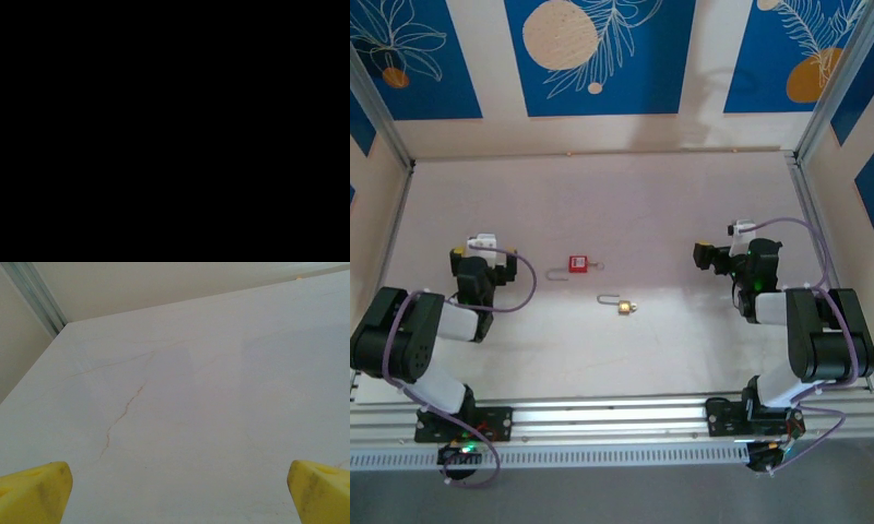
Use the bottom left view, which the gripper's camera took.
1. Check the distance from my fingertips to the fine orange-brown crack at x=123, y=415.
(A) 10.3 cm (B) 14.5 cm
(B)
